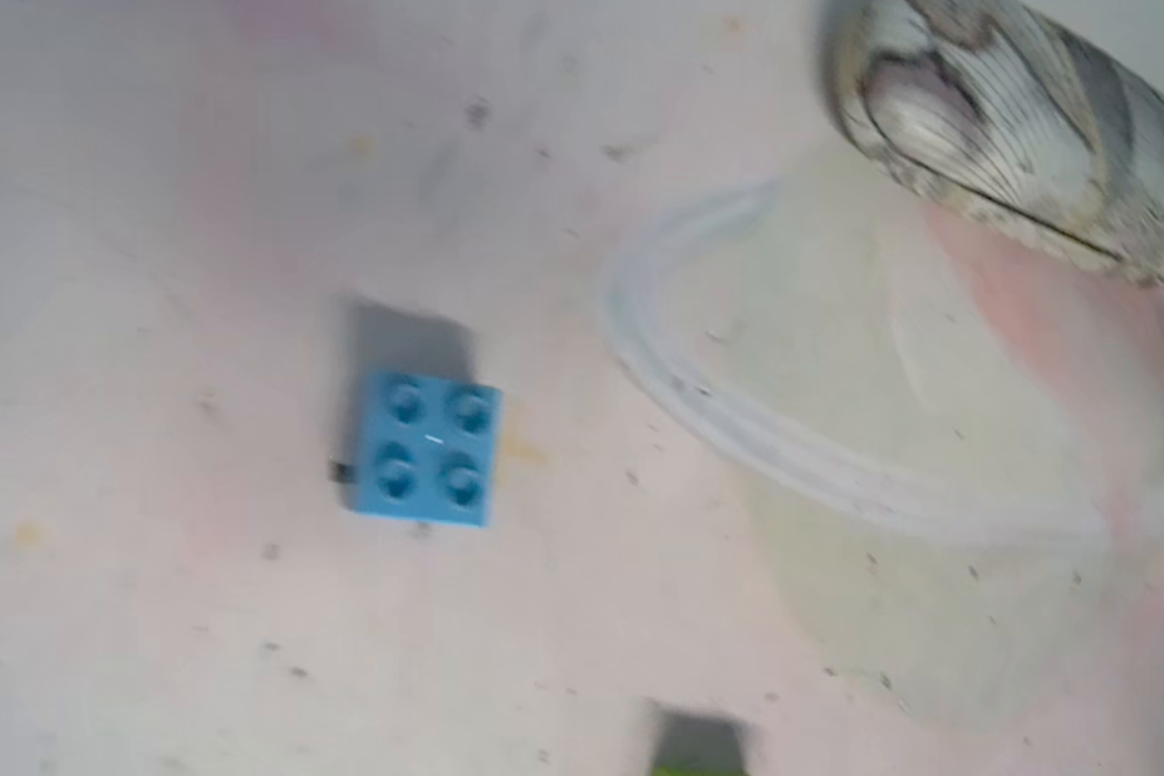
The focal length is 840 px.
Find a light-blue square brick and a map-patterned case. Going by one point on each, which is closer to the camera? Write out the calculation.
Light-blue square brick: pixel (423, 447), depth: about 20.2 cm
Map-patterned case: pixel (1029, 131), depth: about 25.7 cm
Compare the depths: 20.2 < 25.7
Closer: light-blue square brick
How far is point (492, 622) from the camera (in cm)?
22.2
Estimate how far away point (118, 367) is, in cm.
19.7
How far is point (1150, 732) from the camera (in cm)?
30.1
